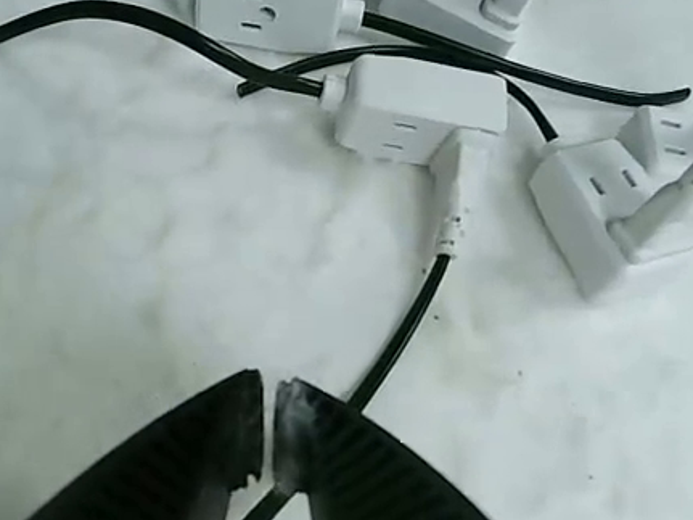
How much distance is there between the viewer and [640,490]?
0.643 ft

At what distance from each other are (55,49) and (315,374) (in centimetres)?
14.1

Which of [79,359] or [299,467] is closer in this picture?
[299,467]

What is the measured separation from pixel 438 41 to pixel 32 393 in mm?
173

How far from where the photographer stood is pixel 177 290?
0.666ft

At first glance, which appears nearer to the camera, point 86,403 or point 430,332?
point 86,403

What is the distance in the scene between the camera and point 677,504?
0.196m

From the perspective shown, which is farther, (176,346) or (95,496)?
(176,346)

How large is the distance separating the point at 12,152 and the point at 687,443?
21.3cm

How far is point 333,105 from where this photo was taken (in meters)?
0.223

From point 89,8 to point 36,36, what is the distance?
0.066ft

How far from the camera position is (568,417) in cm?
20.3

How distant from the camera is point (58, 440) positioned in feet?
0.578

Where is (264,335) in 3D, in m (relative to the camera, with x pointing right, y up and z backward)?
(-0.023, -0.021, -0.200)

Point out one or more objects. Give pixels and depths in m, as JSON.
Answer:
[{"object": "slim white two-prong plug", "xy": [451, 192], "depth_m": 0.222}, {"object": "white rectangular socket block", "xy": [418, 110], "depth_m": 0.214}]

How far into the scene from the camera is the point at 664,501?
196mm

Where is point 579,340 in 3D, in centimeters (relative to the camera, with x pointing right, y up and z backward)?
(6.8, -2.4, -21.6)

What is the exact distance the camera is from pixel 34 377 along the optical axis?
18.3 cm
